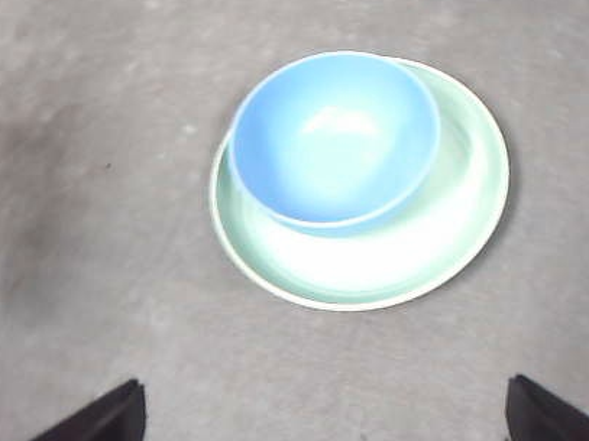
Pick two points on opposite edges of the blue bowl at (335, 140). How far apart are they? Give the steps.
Real size ~ 13.2 cm
Edge pixels: (266, 207), (405, 69)
Size in the image = sqrt((405 - 266)**2 + (207 - 69)**2) = 196 px
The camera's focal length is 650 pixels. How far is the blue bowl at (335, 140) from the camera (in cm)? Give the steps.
Depth = focal length * real size / size in the image = 650 * 13.2 / 196 = 43.8 cm
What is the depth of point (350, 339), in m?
0.414
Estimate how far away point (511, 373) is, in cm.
39.0
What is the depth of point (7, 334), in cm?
45.0
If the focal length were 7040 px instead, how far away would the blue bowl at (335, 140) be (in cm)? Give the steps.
Depth = focal length * real size / size in the image = 7040 * 13.2 / 196 = 474.1 cm
